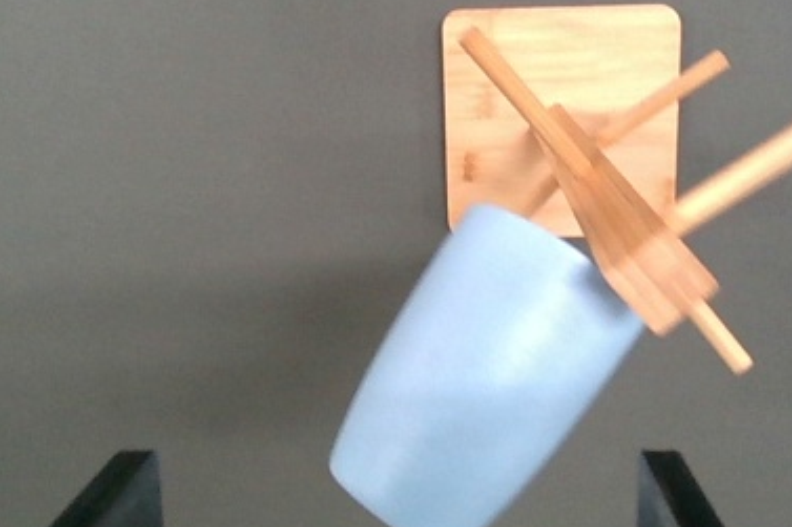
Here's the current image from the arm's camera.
[request] how wide the pale-blue cup located at column 507, row 336 is?
[reply] Approx. 7.0 centimetres.
[request] What distance is the pale-blue cup located at column 507, row 336 from the camera at?
[reply] Approx. 26.3 centimetres.
[request] What is the longest measurement of the pale-blue cup located at column 507, row 336?
[reply] Approx. 10.8 centimetres.
